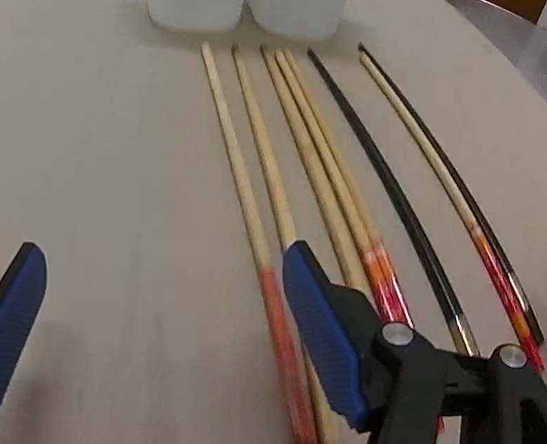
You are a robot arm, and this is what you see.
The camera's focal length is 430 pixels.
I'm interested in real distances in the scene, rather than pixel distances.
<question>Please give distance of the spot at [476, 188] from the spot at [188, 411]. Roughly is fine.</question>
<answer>20 centimetres.</answer>
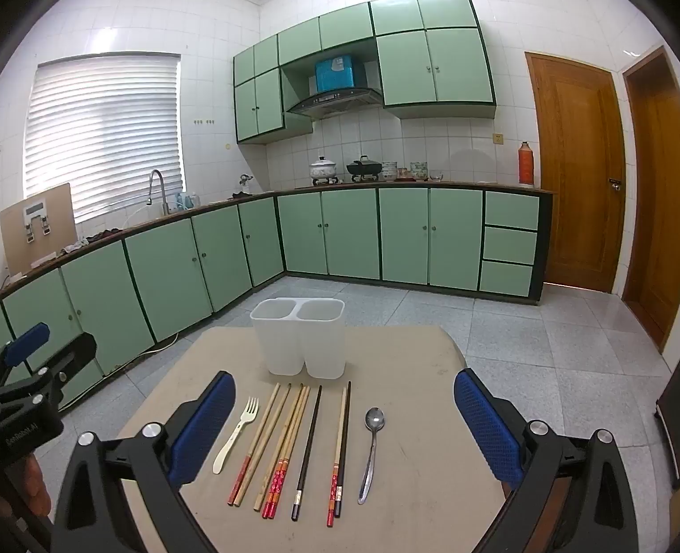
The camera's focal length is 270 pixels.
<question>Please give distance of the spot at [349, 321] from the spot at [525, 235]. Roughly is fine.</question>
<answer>127 centimetres.</answer>
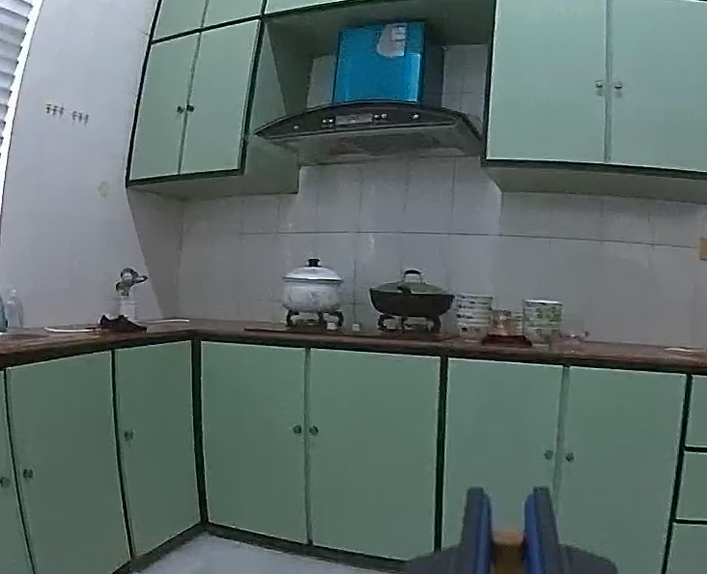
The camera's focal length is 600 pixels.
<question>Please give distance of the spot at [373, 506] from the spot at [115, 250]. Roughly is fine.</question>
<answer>154 centimetres.</answer>
